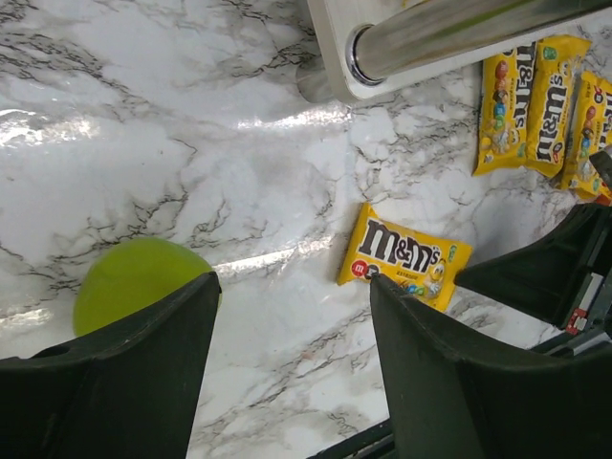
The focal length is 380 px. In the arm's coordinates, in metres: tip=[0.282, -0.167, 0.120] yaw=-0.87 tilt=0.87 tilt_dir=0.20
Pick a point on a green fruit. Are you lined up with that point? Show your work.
Green fruit: pixel (129, 276)
Spot straight below the gripper: (218, 243)
Error right in the picture ≈ -0.056 m
Error up in the picture ≈ -0.003 m
Picture right, in the arm's axes = (cos(yaw), sin(yaw)) = (cos(-0.87), sin(-0.87)) = (0.645, -0.764)
Picture up, in the arm's axes = (-sin(yaw), cos(yaw)) = (0.764, 0.645)
Move = error right * picture right + error up * picture up = -0.056 * (0.645, -0.764) + (-0.003) * (0.764, 0.645) = (-0.038, 0.041) m
New position = tip + move = (0.282, -0.167) + (-0.038, 0.041) = (0.244, -0.126) m
Length of the move = sqrt((-0.038)^2 + 0.041^2) = 0.056 m
Lined up (within 0.02 m)? 0.056 >= 0.02, so no
